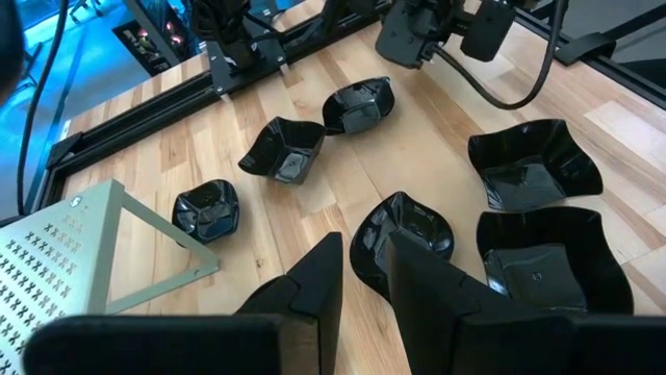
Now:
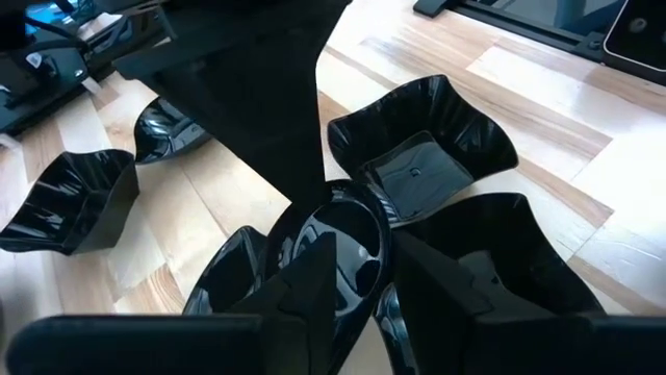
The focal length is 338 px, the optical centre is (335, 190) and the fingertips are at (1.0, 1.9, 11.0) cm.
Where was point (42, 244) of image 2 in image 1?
[262, 172]
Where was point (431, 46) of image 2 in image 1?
[559, 91]
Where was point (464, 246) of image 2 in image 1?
[546, 237]
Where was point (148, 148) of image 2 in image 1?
[328, 124]
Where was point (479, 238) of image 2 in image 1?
[558, 234]
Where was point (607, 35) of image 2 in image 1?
out of view
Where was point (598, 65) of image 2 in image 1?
out of view
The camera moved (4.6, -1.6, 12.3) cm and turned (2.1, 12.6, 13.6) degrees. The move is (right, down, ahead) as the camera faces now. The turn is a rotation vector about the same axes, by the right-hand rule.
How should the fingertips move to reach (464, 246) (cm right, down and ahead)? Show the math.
In image 1: (546, 237)
Lens distortion: small
Corrected for the turn = (546, 237) rotated by (-2.1, -12.6, -13.6) degrees = (461, 206)
Disparity in y = 206 - 246 = -40 px
Pixels from centre = 206 - 190 = 16 px
Depth = (focal length * move down - pixels from centre * move ahead) / disparity = (338 * (-1.6) - 16 * 12.3) / (-40) = (-540.8 - 196.8) / (-40) = -737.6 / (-40) = 18.4 cm
Right of the camera = (x - centre x) * depth / focal length = (464 - 335) * 18.4 / 338 = 7.0 cm
Down from the camera = (y - centre y) * depth / focal length = (246 - 190) * 18.4 / 338 = 3.0 cm
From the fingertips = (right, down, depth) - fingertips = (7.0, 3.0, 18.4) - (1.0, 1.9, 11.0) = (6.0, 1.1, 7.4) cm
Between the fingers? no
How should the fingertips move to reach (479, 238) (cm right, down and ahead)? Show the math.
In image 1: (558, 234)
Lens distortion: small
Corrected for the turn = (558, 234) rotated by (-2.1, -12.6, -13.6) degrees = (469, 201)
Disparity in y = 201 - 238 = -37 px
Pixels from centre = 201 - 190 = 11 px
Depth = (focal length * move down - pixels from centre * move ahead) / disparity = (338 * (-1.6) - 11 * 12.3) / (-37) = (-540.8 - 135.3) / (-37) = -676.1 / (-37) = 18.3 cm
Right of the camera = (x - centre x) * depth / focal length = (479 - 335) * 18.3 / 338 = 7.8 cm
Down from the camera = (y - centre y) * depth / focal length = (238 - 190) * 18.3 / 338 = 2.6 cm
From the fingertips = (right, down, depth) - fingertips = (7.8, 2.6, 18.3) - (1.0, 1.9, 11.0) = (6.8, 0.7, 7.3) cm
Between the fingers? no
